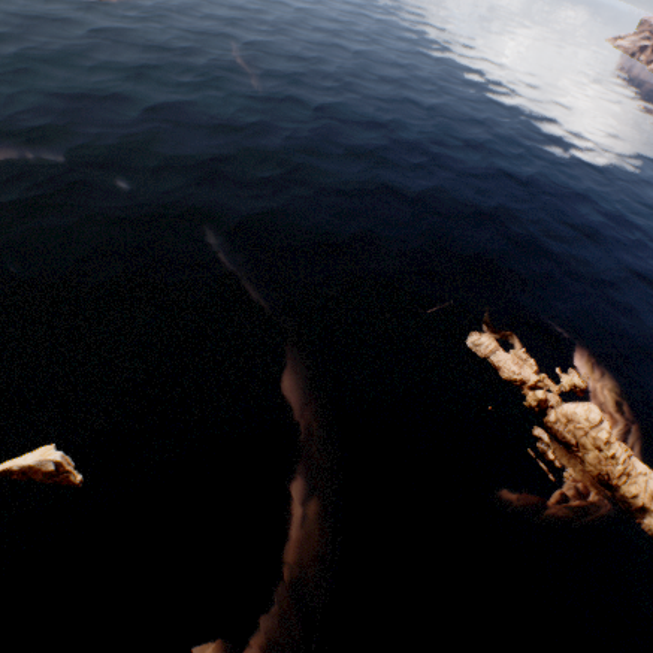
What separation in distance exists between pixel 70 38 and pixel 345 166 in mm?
35522

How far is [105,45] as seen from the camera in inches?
2177

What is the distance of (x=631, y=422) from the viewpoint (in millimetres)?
33821

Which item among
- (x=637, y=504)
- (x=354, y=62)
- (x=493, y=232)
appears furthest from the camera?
(x=354, y=62)

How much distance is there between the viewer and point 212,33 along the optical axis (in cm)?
6680

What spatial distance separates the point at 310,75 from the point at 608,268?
153 feet

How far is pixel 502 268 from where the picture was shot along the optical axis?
43.4 m

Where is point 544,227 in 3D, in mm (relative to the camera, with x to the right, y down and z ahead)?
(24526, -11121, 50970)

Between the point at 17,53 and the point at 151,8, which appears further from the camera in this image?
the point at 151,8

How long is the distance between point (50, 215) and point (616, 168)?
76494 mm

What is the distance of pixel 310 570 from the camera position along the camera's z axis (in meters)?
22.9

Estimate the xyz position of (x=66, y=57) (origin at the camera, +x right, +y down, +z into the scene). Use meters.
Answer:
(-27.56, -28.91, 50.96)

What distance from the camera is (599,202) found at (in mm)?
59629

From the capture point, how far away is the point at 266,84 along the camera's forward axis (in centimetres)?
5919

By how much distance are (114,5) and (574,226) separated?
6786cm

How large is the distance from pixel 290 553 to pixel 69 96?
45.5m

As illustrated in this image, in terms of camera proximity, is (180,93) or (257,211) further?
(180,93)

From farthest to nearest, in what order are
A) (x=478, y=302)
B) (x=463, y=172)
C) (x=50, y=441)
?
(x=463, y=172) > (x=478, y=302) > (x=50, y=441)

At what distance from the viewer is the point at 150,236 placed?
35282 mm

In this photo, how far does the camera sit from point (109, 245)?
33738mm

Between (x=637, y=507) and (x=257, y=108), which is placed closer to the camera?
(x=637, y=507)

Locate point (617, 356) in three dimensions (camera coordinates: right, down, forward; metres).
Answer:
(24.46, 2.41, 38.57)

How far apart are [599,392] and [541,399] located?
22.8 feet
